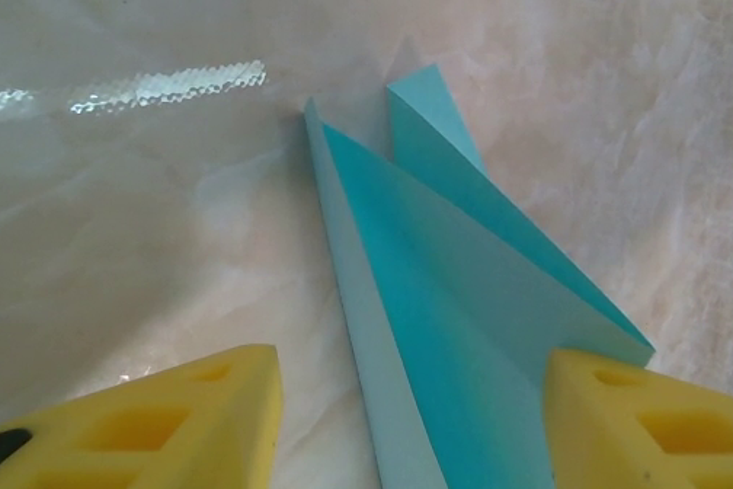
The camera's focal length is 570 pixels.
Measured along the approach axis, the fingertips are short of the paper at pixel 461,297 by 0.011 metres.
